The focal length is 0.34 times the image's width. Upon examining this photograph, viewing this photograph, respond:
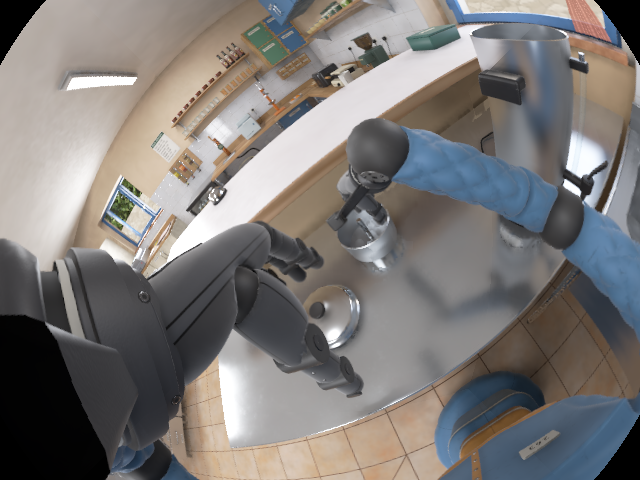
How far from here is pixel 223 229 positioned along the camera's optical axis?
592 mm

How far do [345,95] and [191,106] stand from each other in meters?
2.719

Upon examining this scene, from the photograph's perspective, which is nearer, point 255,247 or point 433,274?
point 255,247

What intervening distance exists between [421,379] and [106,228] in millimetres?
5058

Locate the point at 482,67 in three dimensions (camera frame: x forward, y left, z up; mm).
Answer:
(201, -258, 274)

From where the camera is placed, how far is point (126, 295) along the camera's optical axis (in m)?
0.037

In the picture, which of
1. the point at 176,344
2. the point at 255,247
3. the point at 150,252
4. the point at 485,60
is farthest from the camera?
the point at 150,252

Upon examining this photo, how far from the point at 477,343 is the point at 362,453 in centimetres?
116.7

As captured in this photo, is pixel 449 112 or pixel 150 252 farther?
pixel 150 252

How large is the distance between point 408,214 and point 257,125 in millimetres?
2497

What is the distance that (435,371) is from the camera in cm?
33.6

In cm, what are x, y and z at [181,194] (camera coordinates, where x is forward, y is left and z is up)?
(304.7, 226.3, 74.3)

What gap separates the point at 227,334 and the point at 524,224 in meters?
0.335

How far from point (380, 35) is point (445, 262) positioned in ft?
5.994

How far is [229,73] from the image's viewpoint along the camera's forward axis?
2227 mm

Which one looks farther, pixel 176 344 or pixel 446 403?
pixel 446 403

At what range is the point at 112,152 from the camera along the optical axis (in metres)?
2.152

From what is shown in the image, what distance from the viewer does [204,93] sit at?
2212mm

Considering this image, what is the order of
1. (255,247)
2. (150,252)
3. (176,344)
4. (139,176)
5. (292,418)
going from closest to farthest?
(176,344)
(255,247)
(292,418)
(139,176)
(150,252)

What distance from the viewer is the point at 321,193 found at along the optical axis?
0.745 meters

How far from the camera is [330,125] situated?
56.6 centimetres

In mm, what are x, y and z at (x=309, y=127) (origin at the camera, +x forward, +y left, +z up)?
(660, 35, 371)

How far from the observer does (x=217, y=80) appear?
7.014 feet
